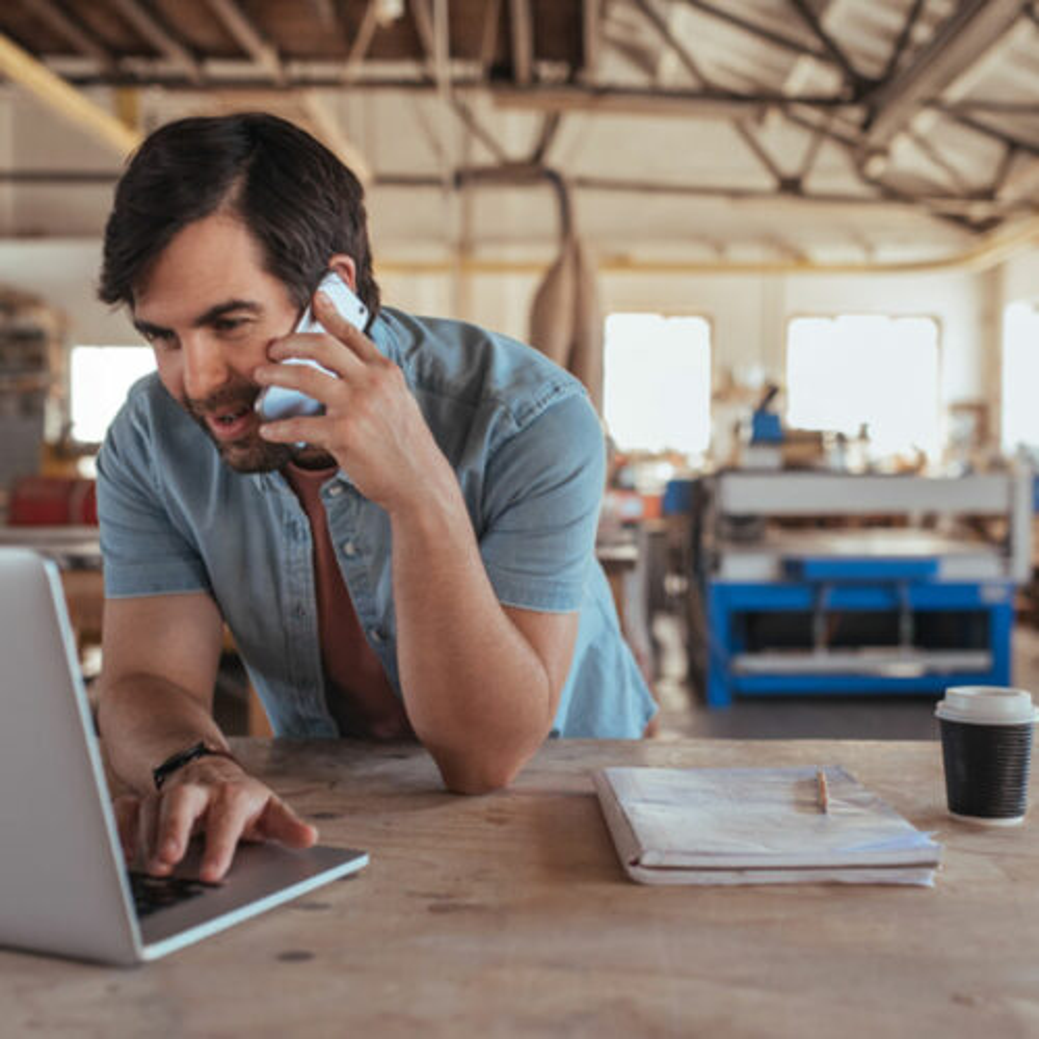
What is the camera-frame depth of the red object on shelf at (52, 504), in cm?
427.3
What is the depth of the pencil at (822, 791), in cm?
97.7
